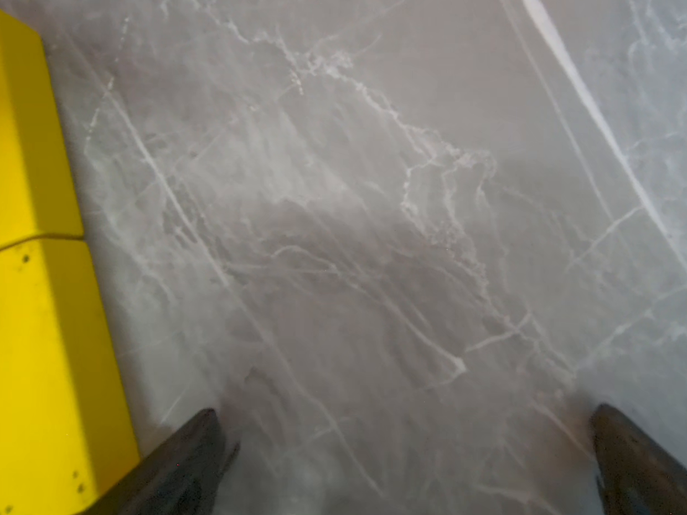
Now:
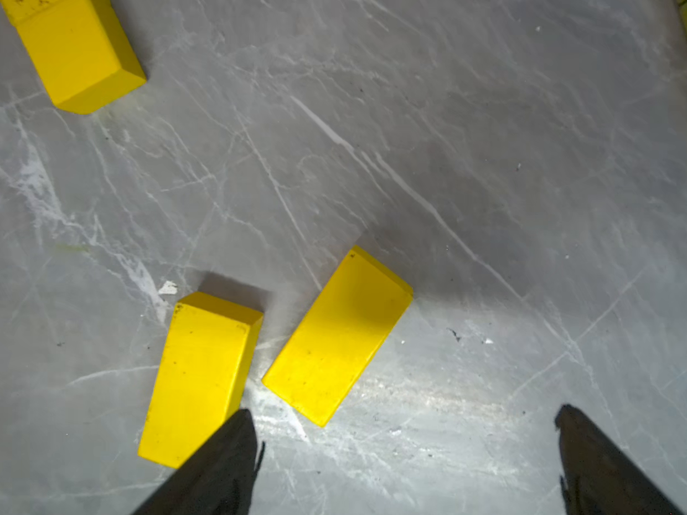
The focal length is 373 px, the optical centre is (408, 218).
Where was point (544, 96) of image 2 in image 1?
out of view
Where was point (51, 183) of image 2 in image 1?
out of view
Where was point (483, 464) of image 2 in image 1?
out of view
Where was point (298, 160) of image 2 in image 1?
out of view
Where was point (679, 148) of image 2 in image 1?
out of view
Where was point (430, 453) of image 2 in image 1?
out of view
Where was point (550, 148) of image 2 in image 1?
out of view
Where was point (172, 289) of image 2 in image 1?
out of view
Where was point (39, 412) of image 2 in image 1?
out of view
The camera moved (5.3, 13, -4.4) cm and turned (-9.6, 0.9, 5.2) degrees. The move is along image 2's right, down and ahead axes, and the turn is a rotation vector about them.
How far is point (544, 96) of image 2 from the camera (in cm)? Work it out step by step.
Same point in image 1: out of view, so can't triangulate
Depth ≈ 15.4 cm
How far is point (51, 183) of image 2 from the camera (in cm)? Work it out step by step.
Same point in image 1: out of view, so can't triangulate
Depth ≈ 15.6 cm
